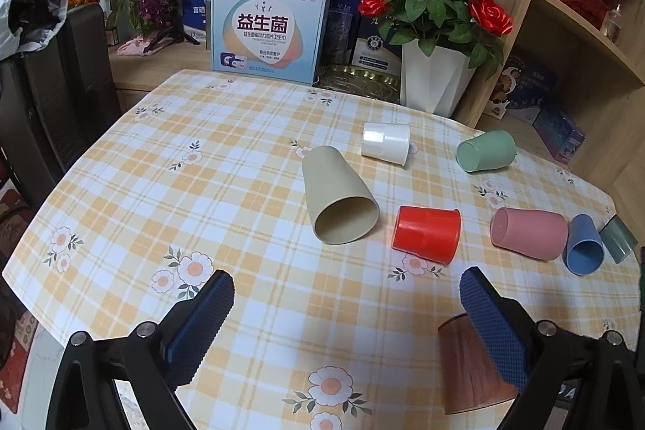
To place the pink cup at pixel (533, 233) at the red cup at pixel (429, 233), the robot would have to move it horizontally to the left in the image.
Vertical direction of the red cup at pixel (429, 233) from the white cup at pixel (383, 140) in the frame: down
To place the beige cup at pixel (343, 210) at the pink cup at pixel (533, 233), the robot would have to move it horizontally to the right in the image.
